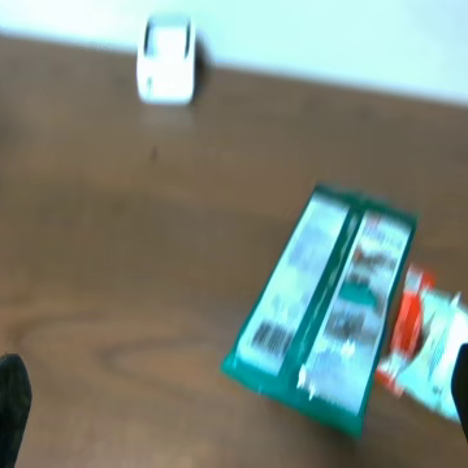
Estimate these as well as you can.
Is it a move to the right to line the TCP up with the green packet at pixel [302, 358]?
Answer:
yes
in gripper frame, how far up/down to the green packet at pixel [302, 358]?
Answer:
The TCP, moving up or down in the gripper frame to center on the green packet at pixel [302, 358], needs to go 21.6 cm down.
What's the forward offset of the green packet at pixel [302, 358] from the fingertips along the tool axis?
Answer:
Along the gripper's pointing direction, the green packet at pixel [302, 358] lies ahead of the fingertips by 25.7 cm.
